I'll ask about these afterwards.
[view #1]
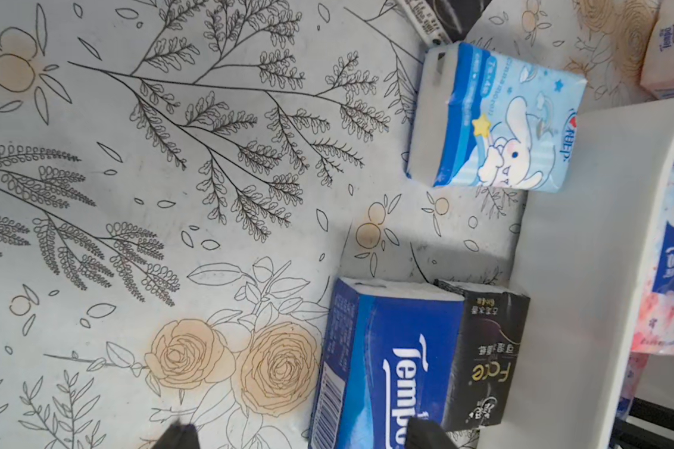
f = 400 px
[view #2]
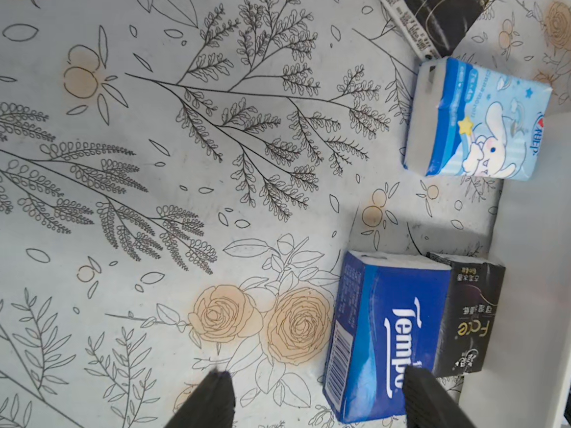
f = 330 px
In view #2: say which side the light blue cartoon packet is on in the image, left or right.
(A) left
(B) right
B
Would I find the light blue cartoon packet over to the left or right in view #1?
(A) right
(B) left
A
